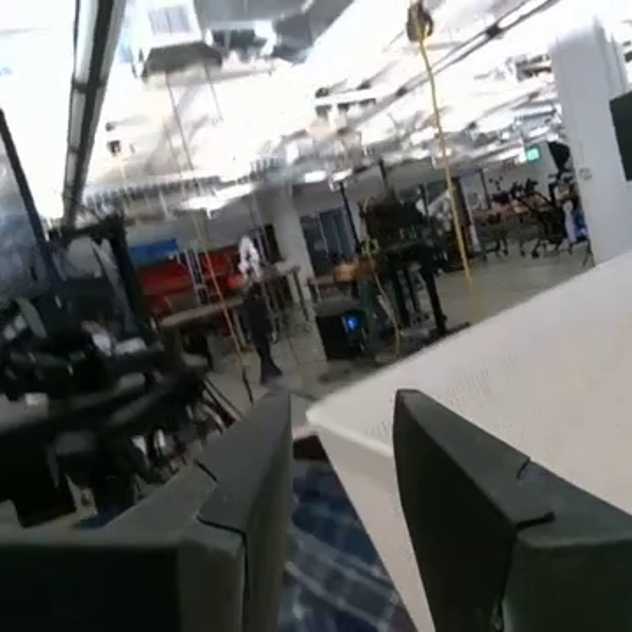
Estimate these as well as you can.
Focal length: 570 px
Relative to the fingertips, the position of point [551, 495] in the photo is lower.
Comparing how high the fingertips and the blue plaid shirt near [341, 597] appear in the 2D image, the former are higher.
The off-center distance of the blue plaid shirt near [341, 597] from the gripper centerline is 2.3 cm to the right.
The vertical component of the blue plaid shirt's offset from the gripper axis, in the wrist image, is 22.3 cm down.
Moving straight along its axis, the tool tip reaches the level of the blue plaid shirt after 16.5 cm.
